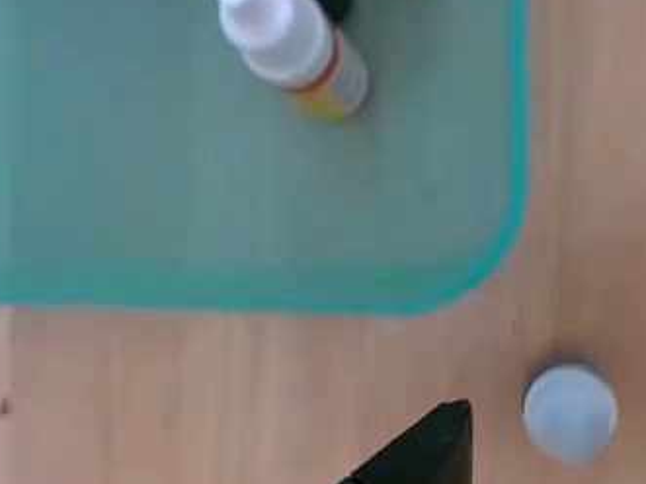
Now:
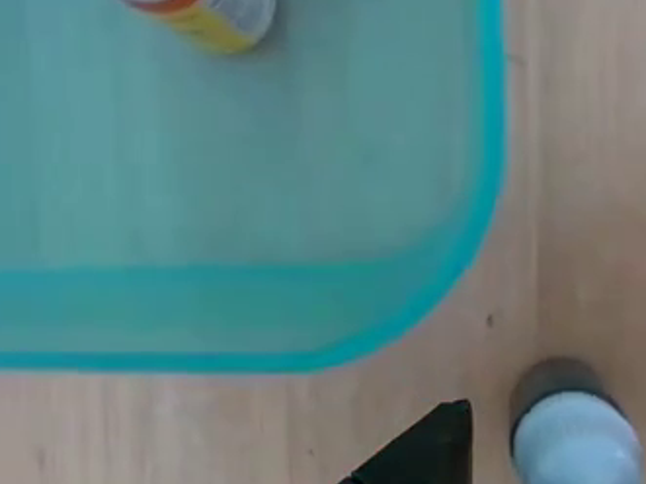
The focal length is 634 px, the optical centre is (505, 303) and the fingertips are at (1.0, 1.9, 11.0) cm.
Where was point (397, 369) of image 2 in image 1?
[444, 348]
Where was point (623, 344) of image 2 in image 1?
[617, 335]
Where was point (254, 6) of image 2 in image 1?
[354, 90]
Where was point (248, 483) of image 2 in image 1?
[325, 438]
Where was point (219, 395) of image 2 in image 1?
[308, 366]
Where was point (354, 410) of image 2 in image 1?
[409, 380]
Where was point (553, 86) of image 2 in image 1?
[569, 148]
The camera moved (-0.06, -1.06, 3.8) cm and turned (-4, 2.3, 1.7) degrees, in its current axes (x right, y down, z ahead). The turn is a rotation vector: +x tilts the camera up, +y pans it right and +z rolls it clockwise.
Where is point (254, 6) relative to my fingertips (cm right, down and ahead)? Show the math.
Match in image 1: (354, 90)
Lens distortion: small
With the camera's turn undone = (354, 90) rotated by (4, -2.3, -1.7) degrees = (315, 42)
Shift in x = 315 - 254 = 61 px
Pixels from centre = 315 - 505 = -190 px
Depth = (focal length * move right - pixels from centre * move ahead) / shift = (634 * (-0.06) - (-190) * 3.8) / 61 = (-38.04 - (-722)) / 61 = 683.96 / 61 = 11.2 cm
Right of the camera = (x - centre x) * depth / focal length = (254 - 505) * 11.2 / 634 = -4.4 cm
Down from the camera = (y - centre y) * depth / focal length = (6 - 303) * 11.2 / 634 = -5.2 cm
Offset = (right, down, depth) - fingertips = (-4.4, -5.2, 11.2) - (1.0, 1.9, 11.0) = (-5.4, -7.1, 0.2) cm
Between the fingers? no
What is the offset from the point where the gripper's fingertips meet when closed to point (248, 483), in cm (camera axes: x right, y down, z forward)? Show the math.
Match in image 1: (325, 438)
Lens distortion: small
With the camera's turn undone = (325, 438) rotated by (4, -2.3, -1.7) degrees = (303, 399)
Shift in y = 399 - 483 = -84 px
Pixels from centre = 399 - 303 = 96 px
Depth = (focal length * move down - pixels from centre * move ahead) / shift = (634 * (-1.06) - 96 * 3.8) / (-84) = (-672.04 - 364.8) / (-84) = -1036.84 / (-84) = 12.3 cm
Right of the camera = (x - centre x) * depth / focal length = (248 - 505) * 12.3 / 634 = -5.0 cm
Down from the camera = (y - centre y) * depth / focal length = (483 - 303) * 12.3 / 634 = 3.5 cm
Offset = (right, down, depth) - fingertips = (-5.0, 3.5, 12.3) - (1.0, 1.9, 11.0) = (-6.0, 1.6, 1.3) cm
Between the fingers? no
